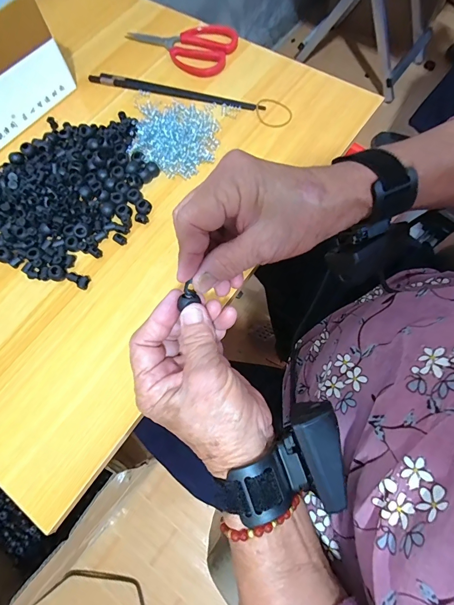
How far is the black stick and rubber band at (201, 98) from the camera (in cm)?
44.5
